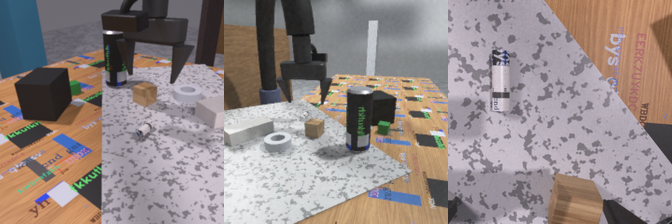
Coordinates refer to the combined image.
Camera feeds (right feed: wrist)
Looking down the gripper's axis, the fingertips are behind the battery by 2.4 inches.
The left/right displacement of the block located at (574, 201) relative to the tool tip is 1.2 inches right.
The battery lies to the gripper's left.
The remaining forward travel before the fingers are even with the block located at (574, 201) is 1.3 inches.
